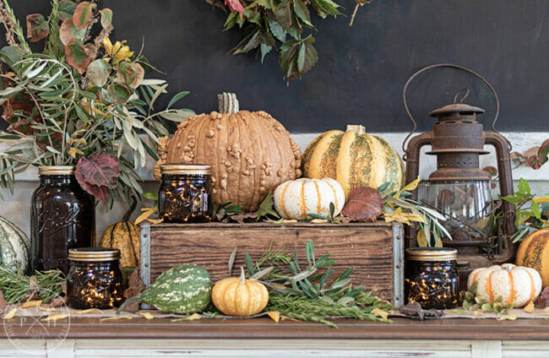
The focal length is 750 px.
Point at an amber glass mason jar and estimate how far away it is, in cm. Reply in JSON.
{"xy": [60, 218], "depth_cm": 125.1}
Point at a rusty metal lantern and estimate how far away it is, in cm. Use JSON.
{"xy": [464, 178], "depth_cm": 124.4}
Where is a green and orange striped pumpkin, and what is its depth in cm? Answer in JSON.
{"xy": [354, 160], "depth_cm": 123.6}
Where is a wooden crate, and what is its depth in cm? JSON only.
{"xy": [258, 237], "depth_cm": 113.0}
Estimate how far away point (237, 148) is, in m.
1.204
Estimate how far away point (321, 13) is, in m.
1.395
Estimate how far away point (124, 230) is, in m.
1.342
